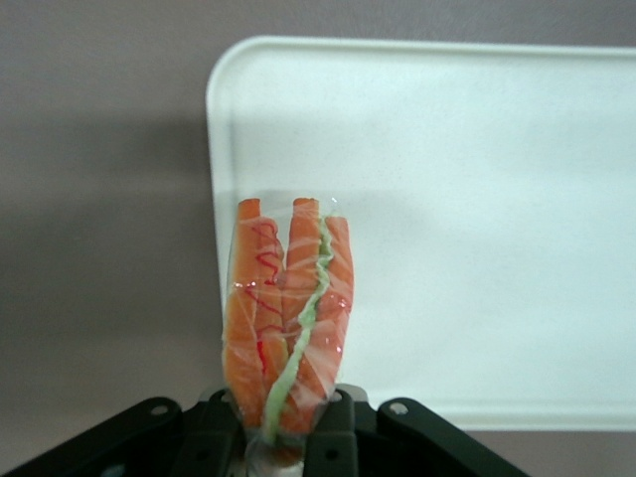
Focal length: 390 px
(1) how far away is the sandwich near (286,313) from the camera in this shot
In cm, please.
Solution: 13.0 centimetres.
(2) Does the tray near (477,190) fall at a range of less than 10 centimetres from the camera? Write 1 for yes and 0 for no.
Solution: 0
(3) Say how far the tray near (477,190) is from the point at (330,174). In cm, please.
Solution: 9.2 centimetres.
